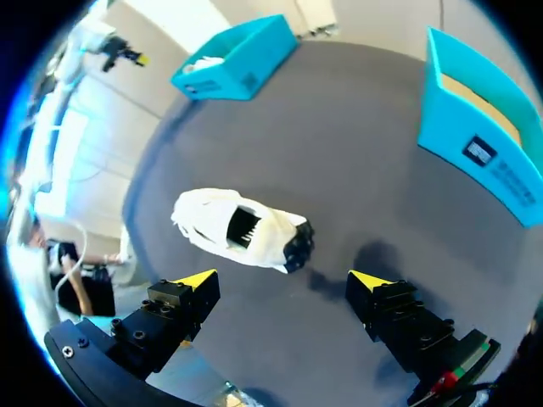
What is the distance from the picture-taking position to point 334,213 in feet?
0.901

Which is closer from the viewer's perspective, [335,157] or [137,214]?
[335,157]

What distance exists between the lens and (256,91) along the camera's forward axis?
1.337 ft

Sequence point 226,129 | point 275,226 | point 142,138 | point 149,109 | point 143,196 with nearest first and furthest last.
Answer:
point 275,226, point 226,129, point 143,196, point 149,109, point 142,138

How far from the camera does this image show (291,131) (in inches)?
13.30

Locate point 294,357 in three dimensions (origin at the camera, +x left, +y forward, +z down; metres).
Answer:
(-0.021, 0.237, 0.266)

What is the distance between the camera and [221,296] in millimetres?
319

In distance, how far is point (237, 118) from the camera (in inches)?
16.15

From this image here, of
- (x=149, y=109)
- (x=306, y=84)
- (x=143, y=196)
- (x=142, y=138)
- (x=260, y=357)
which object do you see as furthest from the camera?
(x=142, y=138)

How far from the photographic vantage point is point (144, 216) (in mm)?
509

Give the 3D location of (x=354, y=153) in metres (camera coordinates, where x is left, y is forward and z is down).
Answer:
(-0.123, 0.281, -0.095)

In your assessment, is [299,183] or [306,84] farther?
[306,84]

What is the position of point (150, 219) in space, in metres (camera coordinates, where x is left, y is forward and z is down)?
(0.449, 0.484, 0.035)

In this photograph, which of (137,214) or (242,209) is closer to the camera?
(242,209)

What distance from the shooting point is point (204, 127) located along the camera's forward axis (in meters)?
0.458

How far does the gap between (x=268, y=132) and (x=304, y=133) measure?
0.081m

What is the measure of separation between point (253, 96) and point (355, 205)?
384mm

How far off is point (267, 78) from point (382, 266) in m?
0.527

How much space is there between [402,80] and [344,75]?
5.67 inches

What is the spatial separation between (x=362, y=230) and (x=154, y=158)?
29.52 inches

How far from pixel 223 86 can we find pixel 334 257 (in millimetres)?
478

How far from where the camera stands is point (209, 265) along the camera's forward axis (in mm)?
346

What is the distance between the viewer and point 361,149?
27.8 centimetres
